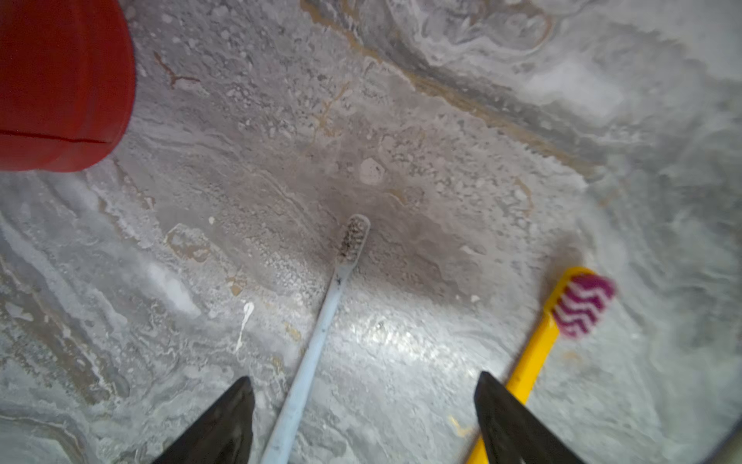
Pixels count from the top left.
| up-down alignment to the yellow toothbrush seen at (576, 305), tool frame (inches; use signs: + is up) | 0.9 |
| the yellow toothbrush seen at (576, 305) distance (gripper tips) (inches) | 3.3 |
